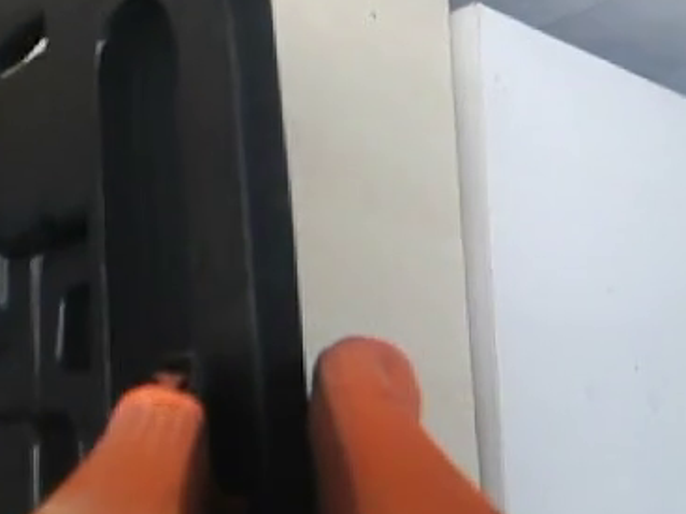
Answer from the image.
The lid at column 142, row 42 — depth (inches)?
5.5 in
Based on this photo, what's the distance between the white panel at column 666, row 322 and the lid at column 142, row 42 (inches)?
23.5 in
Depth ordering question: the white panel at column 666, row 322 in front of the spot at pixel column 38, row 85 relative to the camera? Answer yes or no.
No
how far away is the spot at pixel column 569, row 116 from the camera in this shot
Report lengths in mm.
639 mm
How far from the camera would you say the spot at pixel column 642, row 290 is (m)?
0.661 m
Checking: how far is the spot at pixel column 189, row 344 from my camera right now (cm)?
13.1 cm
